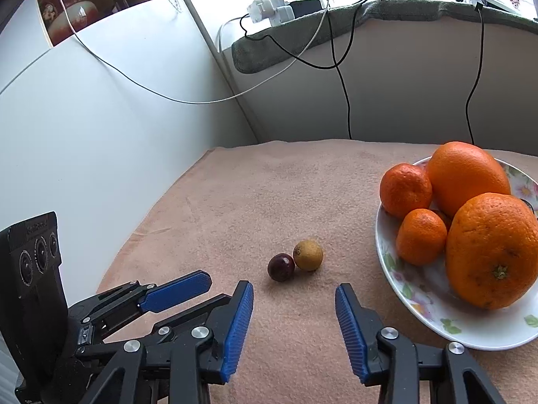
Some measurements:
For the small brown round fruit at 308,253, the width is 2.4cm.
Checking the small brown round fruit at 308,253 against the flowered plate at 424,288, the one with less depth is the flowered plate.
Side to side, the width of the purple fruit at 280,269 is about 2.2cm.
